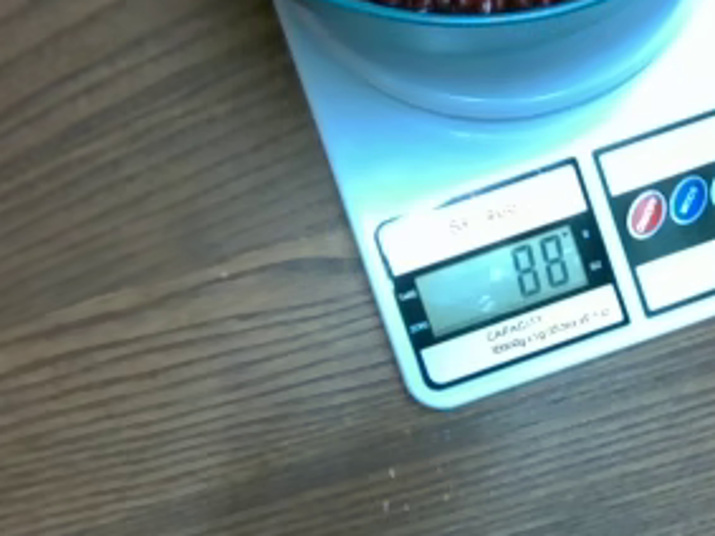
The display at (526, 271) has a width of 2.0 centimetres.
Taking its longest dimension, the display at (526, 271) measures about 5.1 centimetres.
The white scale at (597, 221) is at a depth of 26.1 centimetres.
Relative to the camera, the display at (526, 271) sits at a depth of 26.1 centimetres.
